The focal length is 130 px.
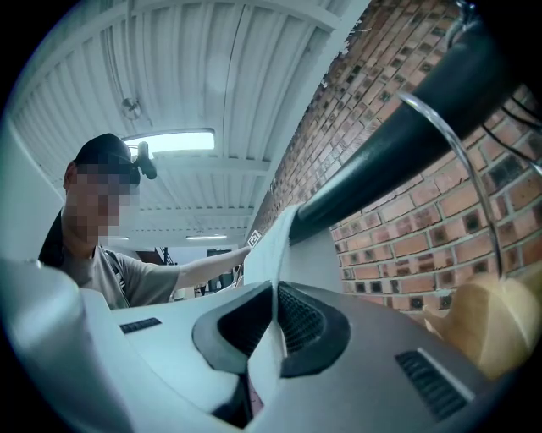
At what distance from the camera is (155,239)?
11.108 feet

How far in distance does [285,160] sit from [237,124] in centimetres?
70.5

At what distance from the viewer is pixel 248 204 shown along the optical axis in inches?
112.67

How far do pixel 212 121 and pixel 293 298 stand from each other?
1.61m

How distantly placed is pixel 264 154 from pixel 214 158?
677 millimetres

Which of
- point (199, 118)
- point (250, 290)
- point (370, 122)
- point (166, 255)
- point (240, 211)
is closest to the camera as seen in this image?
point (250, 290)

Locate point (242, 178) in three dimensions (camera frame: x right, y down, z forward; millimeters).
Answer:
(-524, -649, 2047)

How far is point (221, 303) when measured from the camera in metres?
0.07

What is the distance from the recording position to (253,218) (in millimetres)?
2640

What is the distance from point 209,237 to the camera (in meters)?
3.38

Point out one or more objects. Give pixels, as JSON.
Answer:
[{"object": "rail", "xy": [398, 143]}, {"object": "wooden hanger", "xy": [486, 321]}, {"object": "white fabric", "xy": [275, 253]}, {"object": "wire hook", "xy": [465, 158]}]

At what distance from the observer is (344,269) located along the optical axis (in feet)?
1.72

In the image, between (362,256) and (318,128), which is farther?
(318,128)

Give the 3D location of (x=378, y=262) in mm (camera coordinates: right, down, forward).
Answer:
(375, 161, 369)

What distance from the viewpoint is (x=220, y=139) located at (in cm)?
130.7

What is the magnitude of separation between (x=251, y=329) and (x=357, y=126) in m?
0.69

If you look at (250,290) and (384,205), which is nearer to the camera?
(250,290)

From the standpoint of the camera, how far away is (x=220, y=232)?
397.6 centimetres
